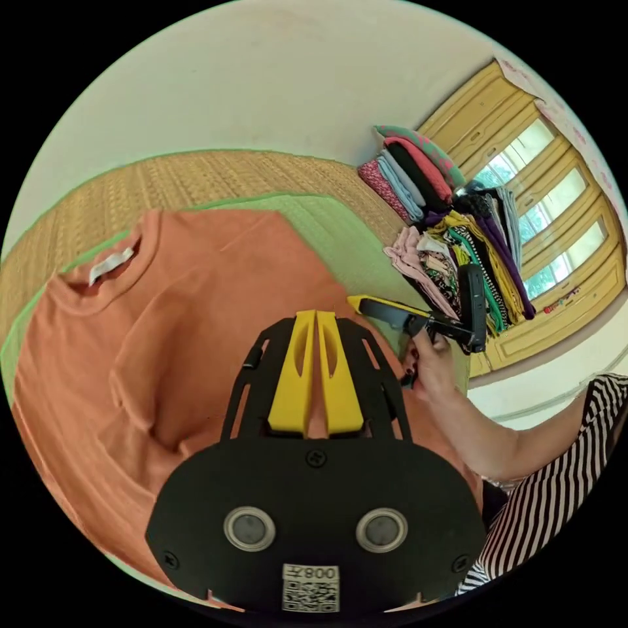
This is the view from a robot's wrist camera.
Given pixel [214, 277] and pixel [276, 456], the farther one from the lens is pixel [214, 277].
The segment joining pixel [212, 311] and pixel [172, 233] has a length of 14 cm.
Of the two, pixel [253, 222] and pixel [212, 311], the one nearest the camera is pixel [212, 311].
